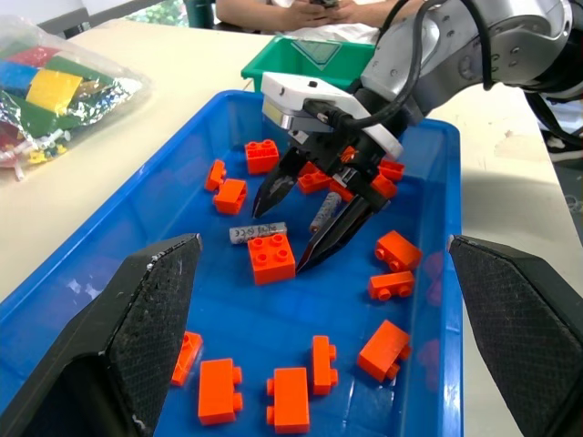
I want to know how far the point at 551,50 is from the point at 317,67. Measure in inches. Format: JSON
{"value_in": 11.5}
depth of the point at 551,50
Measure in inches. Format: JSON
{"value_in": 9.3}
The point at 79,147 is it farther from camera than the point at 511,217? Format: JSON
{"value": true}
Is the point at 317,67 more distant from the camera than 10 inches? Format: JSON
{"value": true}
distance from camera to the point at 404,120 in inches? Format: JSON
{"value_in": 10.4}
